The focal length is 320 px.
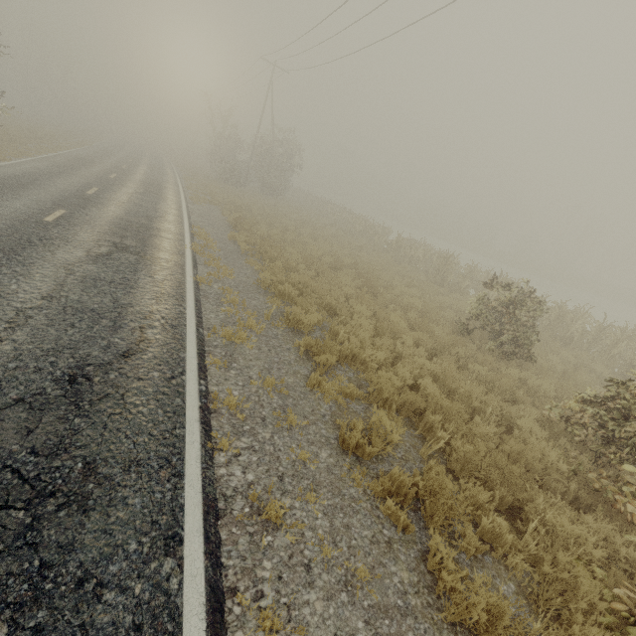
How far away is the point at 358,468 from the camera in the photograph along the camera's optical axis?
4352 mm

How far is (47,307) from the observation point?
5.23m

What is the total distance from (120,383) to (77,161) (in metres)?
21.8

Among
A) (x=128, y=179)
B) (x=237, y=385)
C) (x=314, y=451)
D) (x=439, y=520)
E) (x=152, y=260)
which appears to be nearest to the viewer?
(x=439, y=520)

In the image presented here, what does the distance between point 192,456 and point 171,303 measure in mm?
3975

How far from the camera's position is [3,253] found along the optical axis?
20.9 feet

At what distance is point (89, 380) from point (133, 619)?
2.83 meters

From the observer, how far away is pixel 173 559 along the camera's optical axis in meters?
2.71

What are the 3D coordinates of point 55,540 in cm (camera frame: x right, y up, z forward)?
(-212, -179, 256)

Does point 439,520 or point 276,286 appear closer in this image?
point 439,520

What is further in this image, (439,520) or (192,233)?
(192,233)

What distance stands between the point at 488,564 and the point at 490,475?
4.22ft

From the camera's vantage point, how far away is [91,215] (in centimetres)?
1036

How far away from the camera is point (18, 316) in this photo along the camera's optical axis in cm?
482

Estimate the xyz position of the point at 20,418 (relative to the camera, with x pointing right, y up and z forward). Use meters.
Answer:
(-3.16, -1.07, 3.38)

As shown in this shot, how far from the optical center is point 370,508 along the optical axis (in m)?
3.89

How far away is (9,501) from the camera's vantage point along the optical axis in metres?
2.70

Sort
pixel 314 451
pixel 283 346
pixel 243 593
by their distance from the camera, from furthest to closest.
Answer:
pixel 283 346, pixel 314 451, pixel 243 593

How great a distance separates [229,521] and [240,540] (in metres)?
0.22

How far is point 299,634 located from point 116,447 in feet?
8.18

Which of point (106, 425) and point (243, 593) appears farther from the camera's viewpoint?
point (106, 425)

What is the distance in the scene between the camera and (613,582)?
3.46 metres

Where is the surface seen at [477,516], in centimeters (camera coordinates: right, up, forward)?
(213, -264, 424)
